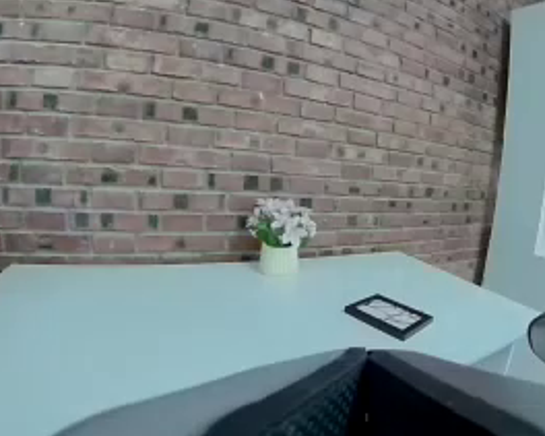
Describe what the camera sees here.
A pale table stands in front of a brick wall with scattered darker bricks. On it are a light-coloured pot of white and pink flowers with green leaves, and a black-framed rectangular item with a pale, streaked centre. Dark and grey parts of what looks like the gripper show along the bottom edge.

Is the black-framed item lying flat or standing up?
It is lying flat on the table.

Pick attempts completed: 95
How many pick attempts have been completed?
95 pick attempts

Tell me the distance between the camera and the spot at (x=290, y=44). In centimetres, please. Use a full sentence.
Along the camera's viewing axis, the spot at (x=290, y=44) is 84.0 cm out.

